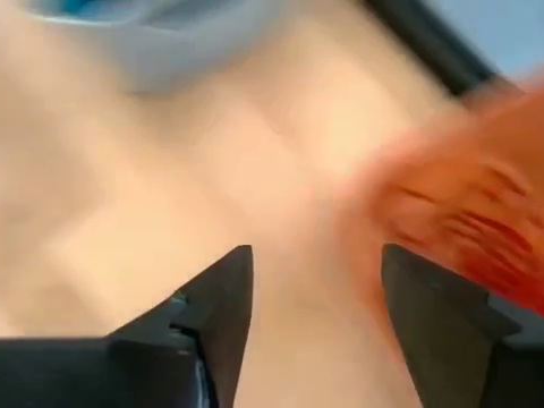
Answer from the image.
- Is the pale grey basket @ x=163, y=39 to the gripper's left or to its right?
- Left.
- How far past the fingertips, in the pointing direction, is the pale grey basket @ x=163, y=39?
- 141 mm.
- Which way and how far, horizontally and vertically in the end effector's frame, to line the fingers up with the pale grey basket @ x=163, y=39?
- 79 mm to the left, 71 mm up.
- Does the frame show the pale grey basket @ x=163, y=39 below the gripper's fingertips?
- No.
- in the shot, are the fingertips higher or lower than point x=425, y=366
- Higher.
